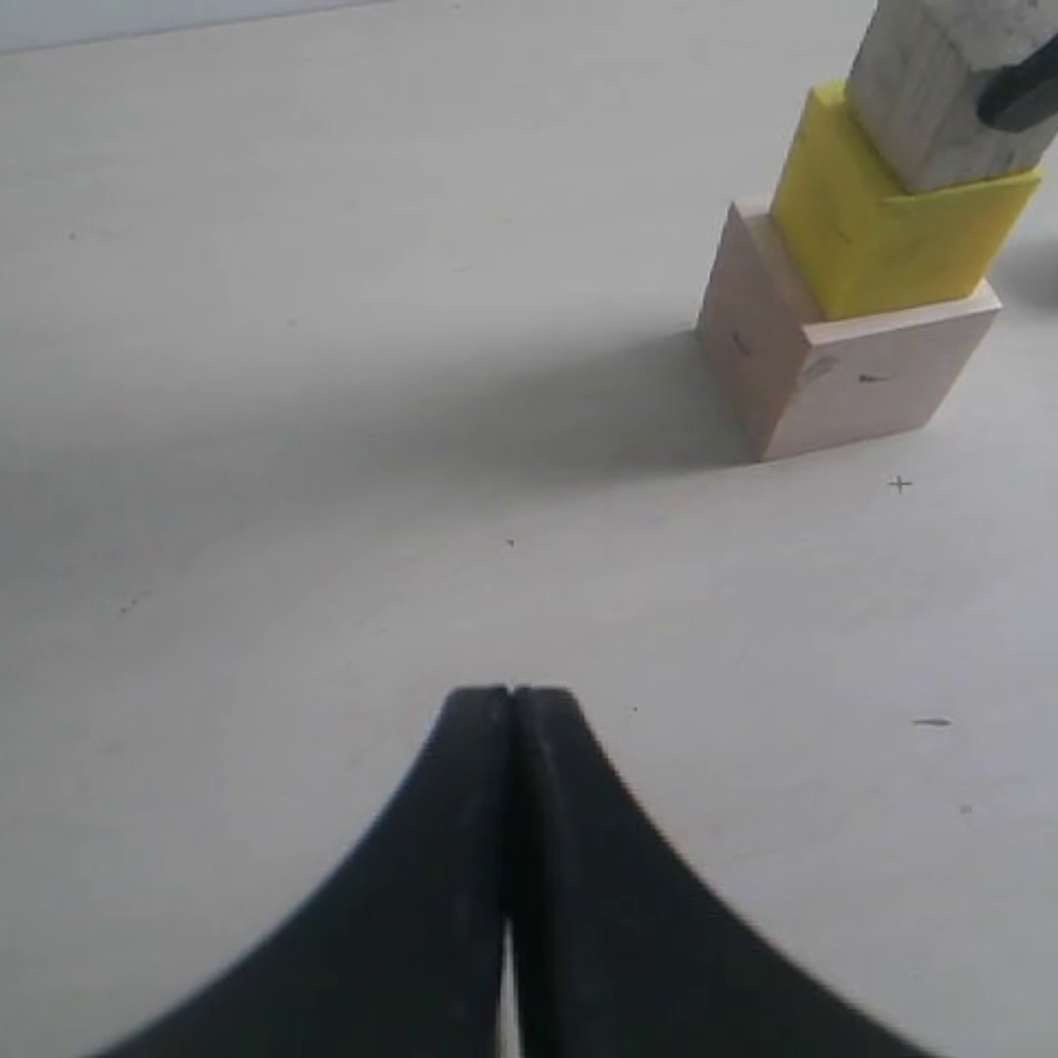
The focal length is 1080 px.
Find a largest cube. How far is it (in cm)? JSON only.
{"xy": [814, 384], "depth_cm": 42.4}
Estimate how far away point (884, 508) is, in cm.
45.4
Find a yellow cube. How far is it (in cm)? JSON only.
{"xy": [878, 247], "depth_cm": 37.6}
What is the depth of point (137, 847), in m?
0.371
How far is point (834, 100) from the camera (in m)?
0.382
